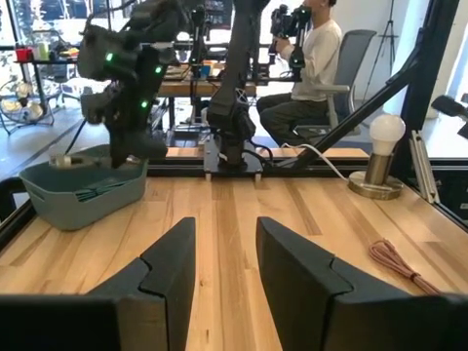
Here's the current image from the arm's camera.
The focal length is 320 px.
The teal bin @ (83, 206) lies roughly 43.7 cm from the fingertips.
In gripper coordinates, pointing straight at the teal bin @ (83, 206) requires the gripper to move down.
